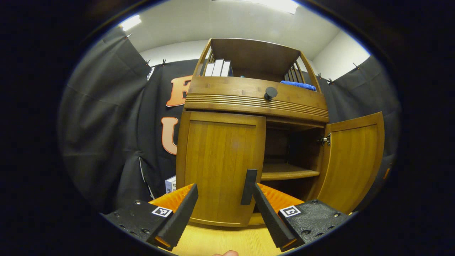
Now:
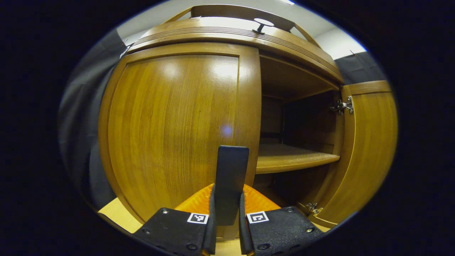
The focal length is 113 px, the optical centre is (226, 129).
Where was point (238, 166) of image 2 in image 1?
[254, 176]
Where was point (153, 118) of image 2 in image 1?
[217, 156]
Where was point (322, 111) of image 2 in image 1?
[312, 141]
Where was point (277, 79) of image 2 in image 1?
[280, 124]
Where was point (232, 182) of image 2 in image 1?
[252, 182]
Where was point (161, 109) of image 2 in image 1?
[221, 152]
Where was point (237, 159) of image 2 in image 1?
[254, 173]
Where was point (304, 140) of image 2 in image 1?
[301, 161]
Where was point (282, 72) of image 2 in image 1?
[281, 123]
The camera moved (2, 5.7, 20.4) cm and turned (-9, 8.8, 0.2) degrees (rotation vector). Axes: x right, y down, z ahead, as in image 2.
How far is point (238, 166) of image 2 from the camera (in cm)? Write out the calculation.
In image 1: (254, 176)
Lens distortion: too large to triangulate
Depth ≈ 11.0 cm
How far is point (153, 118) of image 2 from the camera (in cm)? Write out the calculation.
In image 1: (217, 156)
Lens distortion: too large to triangulate
Depth ≈ 13.1 cm
